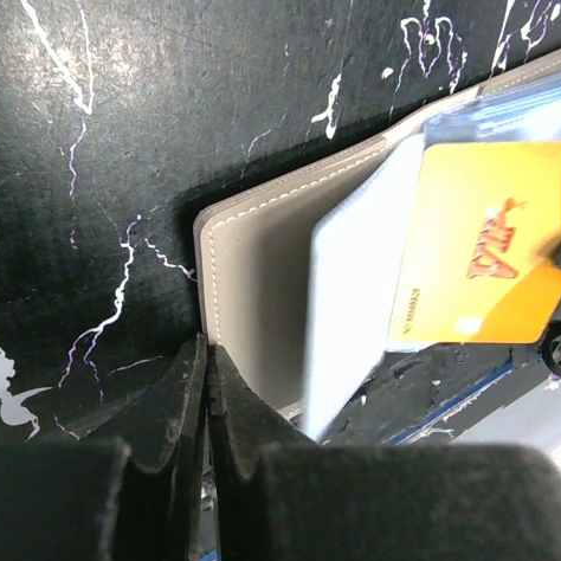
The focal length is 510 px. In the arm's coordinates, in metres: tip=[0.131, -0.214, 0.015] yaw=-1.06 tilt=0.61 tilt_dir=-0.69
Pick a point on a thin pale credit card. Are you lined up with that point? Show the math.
Thin pale credit card: pixel (508, 194)
Where the gripper would land if lowered straight down: (200, 346)
Offset right in the picture: about 0.086 m
Offset up in the picture: about 0.038 m
Picture right, in the arm's axes = (cos(yaw), sin(yaw)) = (cos(-1.06), sin(-1.06)) = (0.489, -0.872)
Picture up, in the arm's axes = (-sin(yaw), cos(yaw)) = (0.872, 0.489)
Move = offset right * picture right + offset up * picture up = 0.086 * (0.489, -0.872) + 0.038 * (0.872, 0.489) = (0.075, -0.056) m
New position = tip + move = (0.131, -0.214) + (0.075, -0.056) = (0.206, -0.270) m
Length of the move = sqrt(0.075^2 + (-0.056)^2) = 0.094 m
Lined up (within 0.02 m)? 0.094 >= 0.02, so no
